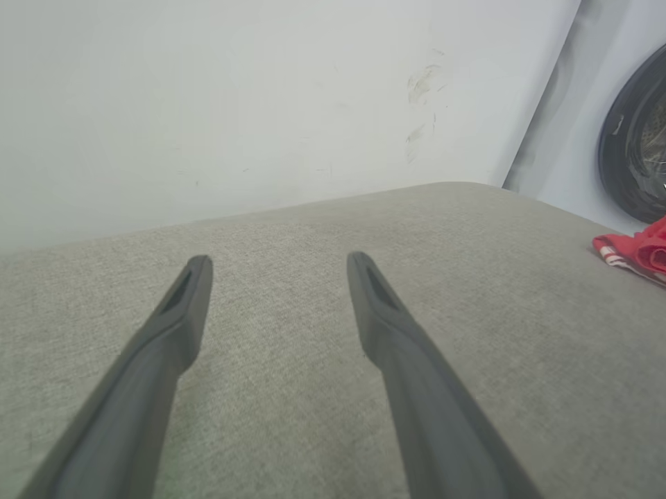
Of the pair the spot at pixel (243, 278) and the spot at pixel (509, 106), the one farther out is the spot at pixel (509, 106).
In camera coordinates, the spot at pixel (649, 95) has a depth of 78 centimetres.
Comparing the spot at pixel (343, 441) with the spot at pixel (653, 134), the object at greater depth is the spot at pixel (653, 134).
